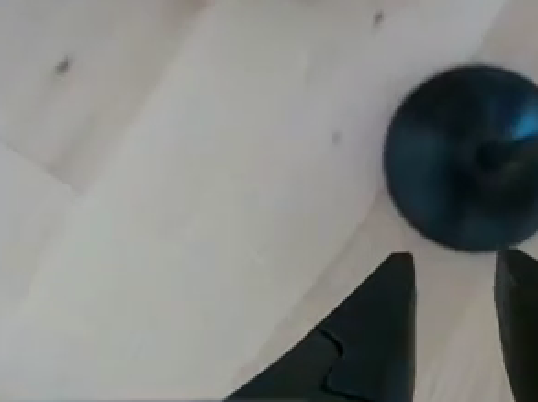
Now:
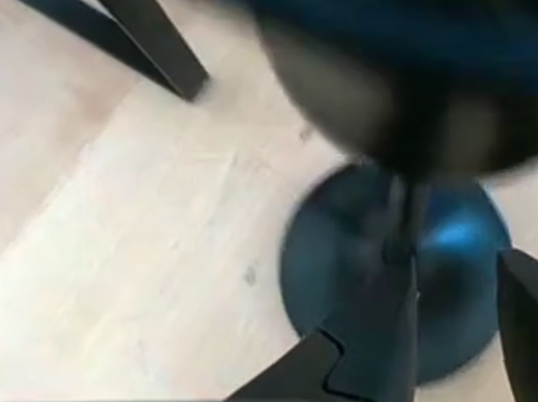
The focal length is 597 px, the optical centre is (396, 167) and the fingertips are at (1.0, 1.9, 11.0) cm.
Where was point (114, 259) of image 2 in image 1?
[224, 126]
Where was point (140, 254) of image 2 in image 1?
[245, 121]
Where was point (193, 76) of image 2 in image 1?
out of view
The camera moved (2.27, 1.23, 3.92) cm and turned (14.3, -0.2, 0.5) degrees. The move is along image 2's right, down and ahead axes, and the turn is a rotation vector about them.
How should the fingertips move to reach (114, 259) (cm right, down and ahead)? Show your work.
Match in image 1: (224, 126)
Lens distortion: small
With the camera's turn undone = (224, 126) rotated by (-14.3, 0.2, -0.5) degrees = (224, 278)
Shift in x = 224 - 114 = 110 px
Pixels from centre = 224 - 396 = -172 px
Depth = (focal length * move right - pixels from centre * move ahead) / shift = (597 * 2.27 - (-172) * 3.92) / 110 = (1355.19 - (-674.24)) / 110 = 2029.43 / 110 = 18.4 cm
Right of the camera = (x - centre x) * depth / focal length = (114 - 396) * 18.4 / 597 = -8.7 cm
Down from the camera = (y - centre y) * depth / focal length = (259 - 167) * 18.4 / 597 = 2.8 cm
From the fingertips = (right, down, depth) - fingertips = (-8.7, 2.8, 18.4) - (1.0, 1.9, 11.0) = (-9.7, 0.9, 7.4) cm
Is that point where the fingertips would close? no
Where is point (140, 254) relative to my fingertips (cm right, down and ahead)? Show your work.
Match in image 1: (245, 121)
Lens distortion: small
With the camera's turn undone = (245, 121) rotated by (-14.3, 0.2, -0.5) degrees = (246, 272)
Shift in x = 246 - 140 = 106 px
Pixels from centre = 246 - 396 = -150 px
Depth = (focal length * move right - pixels from centre * move ahead) / shift = (597 * 2.27 - (-150) * 3.92) / 106 = (1355.19 - (-588)) / 106 = 1943.19 / 106 = 18.3 cm
Right of the camera = (x - centre x) * depth / focal length = (140 - 396) * 18.3 / 597 = -7.8 cm
Down from the camera = (y - centre y) * depth / focal length = (254 - 167) * 18.3 / 597 = 2.7 cm
From the fingertips = (right, down, depth) - fingertips = (-7.8, 2.7, 18.3) - (1.0, 1.9, 11.0) = (-8.8, 0.8, 7.3) cm
Is that point where the fingertips would close? no
